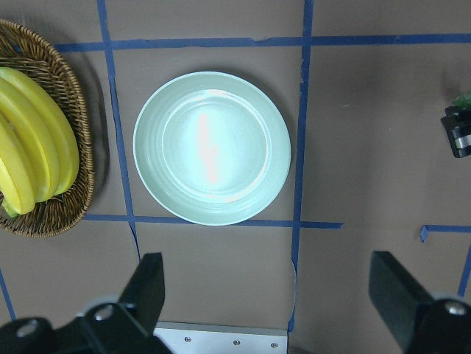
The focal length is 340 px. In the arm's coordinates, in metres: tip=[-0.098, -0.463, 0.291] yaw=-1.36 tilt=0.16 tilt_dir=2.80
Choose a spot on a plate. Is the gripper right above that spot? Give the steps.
Plate: pixel (211, 145)
Spot straight below the gripper: (274, 132)
Gap right in the image ≈ -0.079 m
Gap up in the image ≈ -0.020 m
Image right, in the arm's axes = (cos(yaw), sin(yaw)) = (cos(-1.36), sin(-1.36)) = (0.209, -0.978)
Image up, in the arm's axes = (-sin(yaw), cos(yaw)) = (0.978, 0.209)
Move = gap right · image right + gap up · image up = -0.079 · (0.209, -0.978) + (-0.020) · (0.978, 0.209) = (-0.036, 0.073) m
New position = tip + move = (-0.098, -0.463) + (-0.036, 0.073) = (-0.134, -0.390) m
Distance to move = √((-0.036)² + 0.073²) = 0.081 m
Lined up (within 0.02 m)? 0.081 ≥ 0.02, so no
